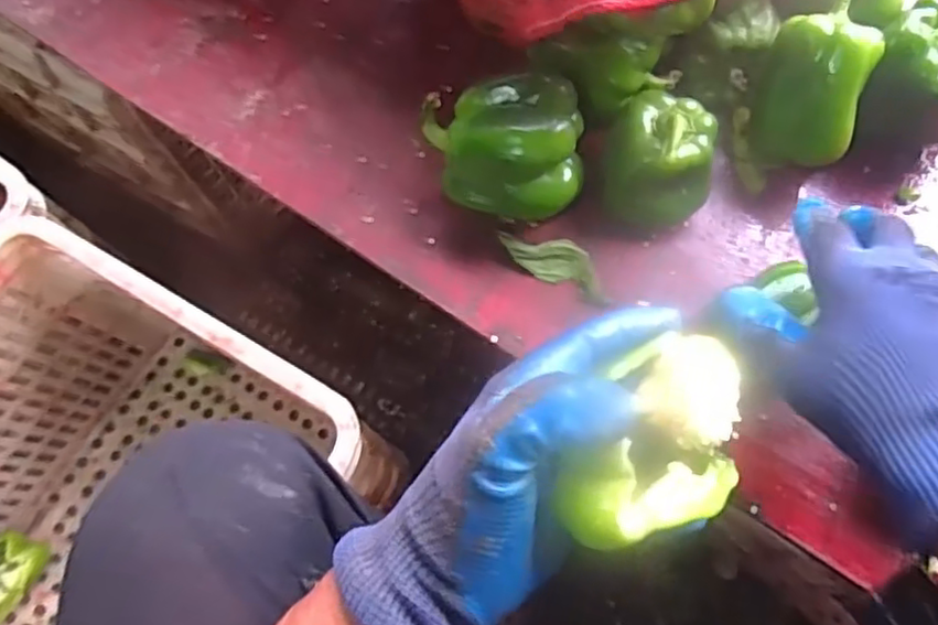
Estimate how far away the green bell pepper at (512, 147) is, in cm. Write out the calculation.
Edges: (421, 128), (584, 128)
Actual size ≈ 10.9 cm
Apparent size = 584 − 421 = 163 px
Focal length ≈ 710 px
Depth = focal length × actual size / apparent size = 710 × 10.9 / 163 = 47.5 cm
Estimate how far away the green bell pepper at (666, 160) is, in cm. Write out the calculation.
Edges: (659, 89), (659, 230)
Actual size ≈ 9.5 cm
Apparent size = 230 − 89 = 141 px
Depth = focal length × actual size / apparent size = 710 × 9.5 / 141 = 47.8 cm
